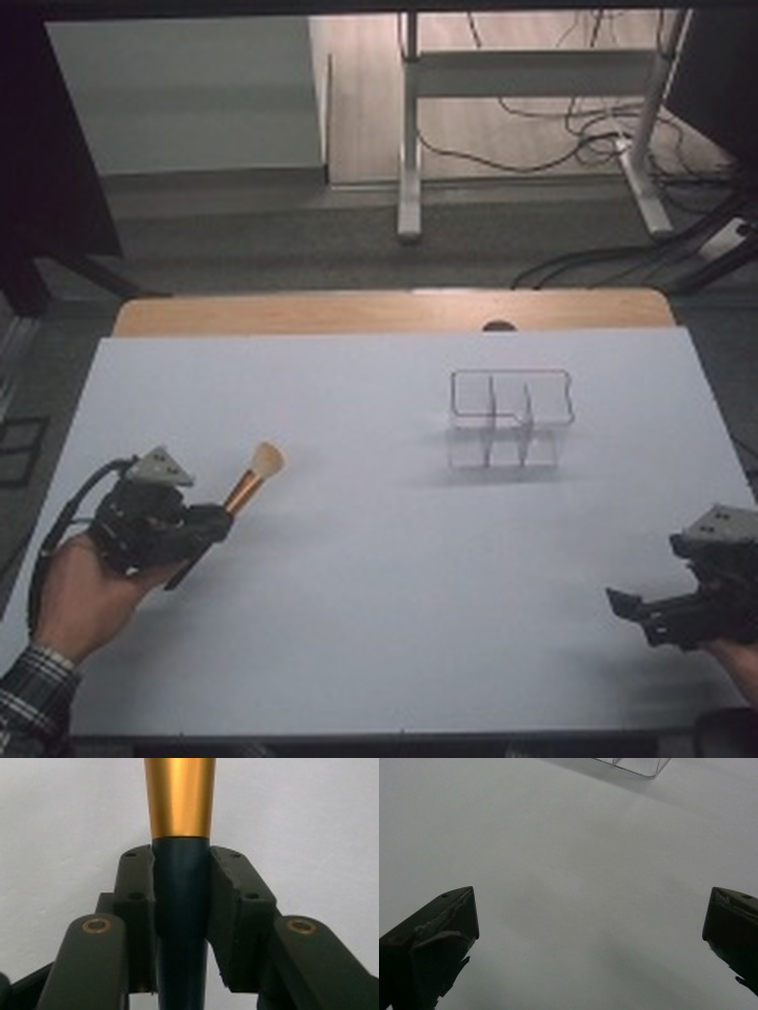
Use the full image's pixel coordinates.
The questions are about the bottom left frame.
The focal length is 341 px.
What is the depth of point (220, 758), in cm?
20.2
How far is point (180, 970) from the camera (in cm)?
9.6
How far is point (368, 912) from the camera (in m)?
0.18
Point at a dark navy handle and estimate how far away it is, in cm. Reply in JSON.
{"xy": [182, 979], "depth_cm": 9.7}
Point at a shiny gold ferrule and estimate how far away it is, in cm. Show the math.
Location: (179, 774)
Edges: (146, 780), (213, 780)
Size in pixels = 213 - 146 = 67 px
Actual size ≈ 1.8 cm
Distance from the camera = focal length × actual size / size in pixels = 341 × 1.8 / 67 = 9.2 cm
